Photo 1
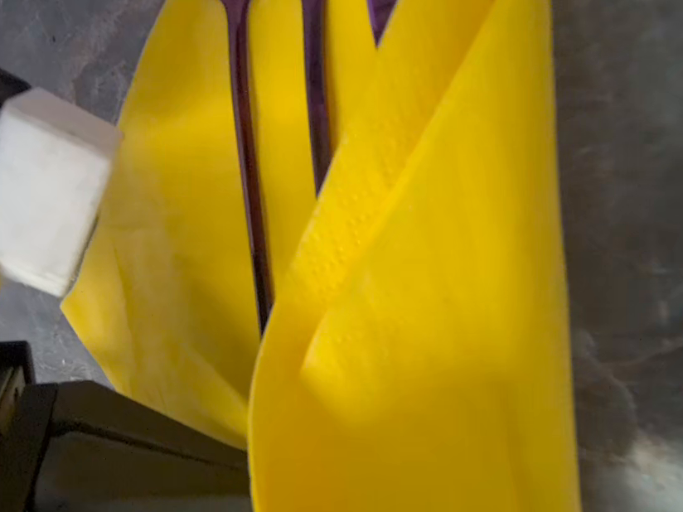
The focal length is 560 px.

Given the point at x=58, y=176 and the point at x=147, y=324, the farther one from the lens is the point at x=147, y=324.
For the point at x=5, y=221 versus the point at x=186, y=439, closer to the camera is the point at x=5, y=221.
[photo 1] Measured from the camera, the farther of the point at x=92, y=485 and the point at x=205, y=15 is the point at x=205, y=15.
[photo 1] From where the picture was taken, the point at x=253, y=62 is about 6 inches away.
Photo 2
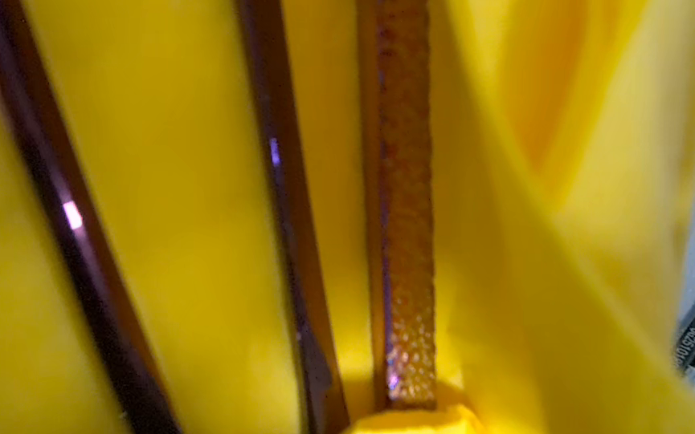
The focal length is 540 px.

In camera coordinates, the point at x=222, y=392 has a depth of 3 inches.
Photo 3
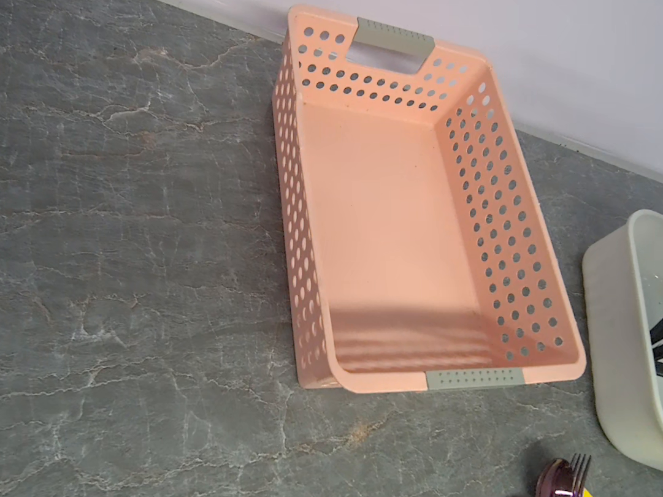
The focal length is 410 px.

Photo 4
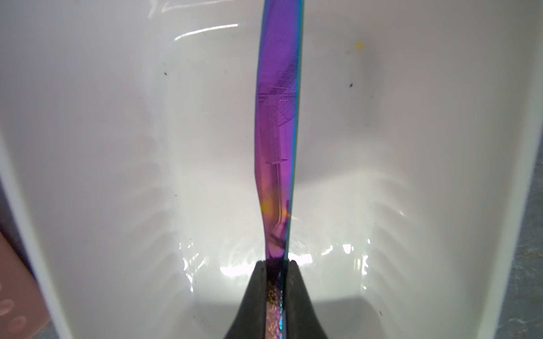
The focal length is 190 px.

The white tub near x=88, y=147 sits 3 inches from the camera.
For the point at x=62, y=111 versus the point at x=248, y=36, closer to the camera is the point at x=62, y=111.
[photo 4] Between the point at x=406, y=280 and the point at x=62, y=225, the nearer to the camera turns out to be the point at x=62, y=225.
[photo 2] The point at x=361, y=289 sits 3 inches from the camera.
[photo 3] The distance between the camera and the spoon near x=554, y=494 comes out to 14 inches.
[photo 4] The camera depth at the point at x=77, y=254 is 3 inches.
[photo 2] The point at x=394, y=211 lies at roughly 3 inches from the camera.
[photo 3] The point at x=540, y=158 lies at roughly 22 inches from the camera.
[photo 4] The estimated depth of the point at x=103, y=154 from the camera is 3 inches.
